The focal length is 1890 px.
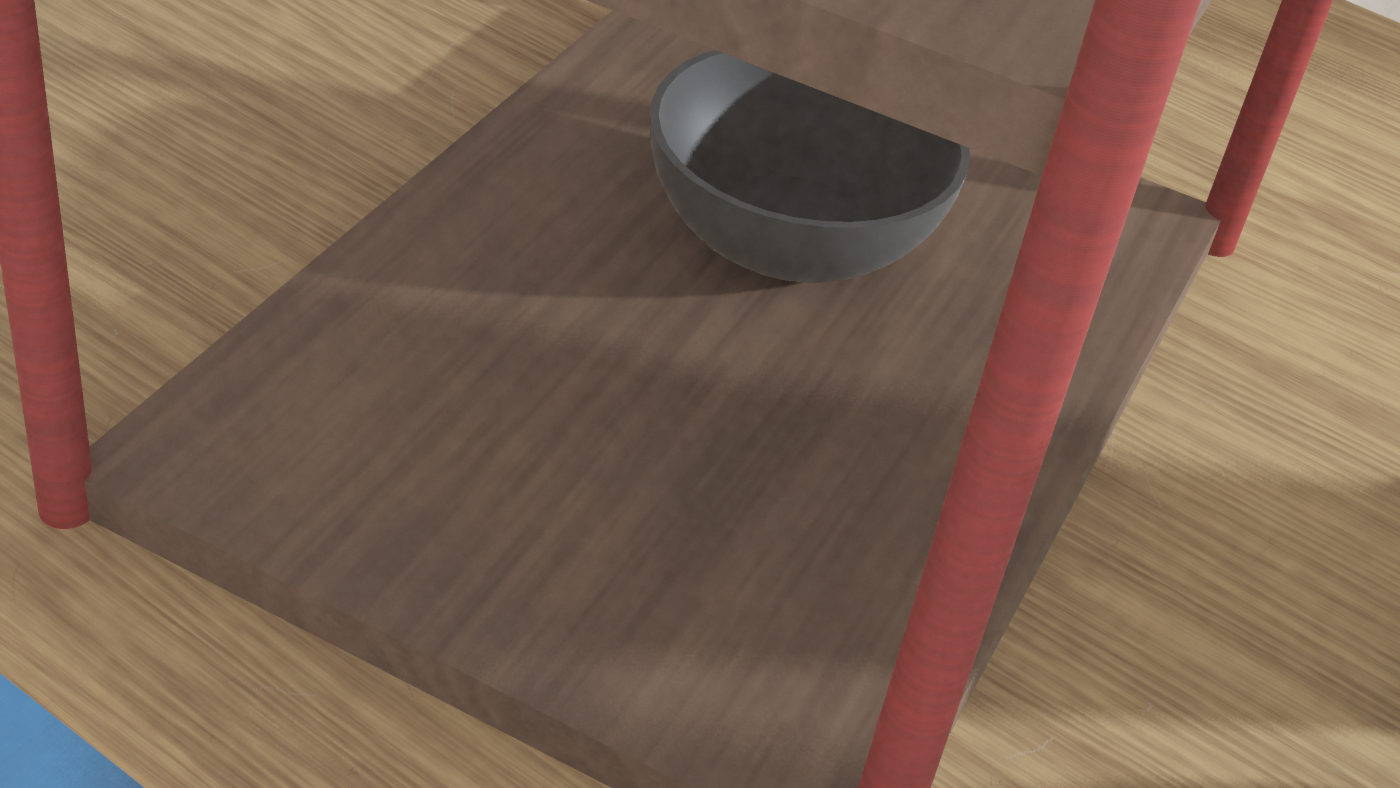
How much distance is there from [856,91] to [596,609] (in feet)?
0.72

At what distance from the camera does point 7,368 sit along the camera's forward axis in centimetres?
58.0

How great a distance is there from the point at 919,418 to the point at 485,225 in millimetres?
162

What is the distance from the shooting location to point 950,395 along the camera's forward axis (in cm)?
60.2

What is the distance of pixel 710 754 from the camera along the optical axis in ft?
1.59

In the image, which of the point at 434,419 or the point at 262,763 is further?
the point at 434,419

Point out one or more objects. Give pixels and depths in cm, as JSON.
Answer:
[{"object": "bowl", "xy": [796, 172], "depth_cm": 67.3}]

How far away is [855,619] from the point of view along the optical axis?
20.69 inches

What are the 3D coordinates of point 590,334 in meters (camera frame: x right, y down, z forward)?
(-0.035, -0.019, 0.602)

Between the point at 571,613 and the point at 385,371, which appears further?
the point at 385,371

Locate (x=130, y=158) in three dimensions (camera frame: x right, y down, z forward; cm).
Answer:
(-20.1, -8.3, 66.6)

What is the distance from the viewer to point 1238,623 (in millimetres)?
565

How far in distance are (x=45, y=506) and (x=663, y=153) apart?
21.7 cm

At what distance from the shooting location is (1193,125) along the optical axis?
30.39 inches

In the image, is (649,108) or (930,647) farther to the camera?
(649,108)

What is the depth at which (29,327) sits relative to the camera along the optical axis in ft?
1.59

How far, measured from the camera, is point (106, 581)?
1.714 feet

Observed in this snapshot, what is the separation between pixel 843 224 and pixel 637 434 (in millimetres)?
93
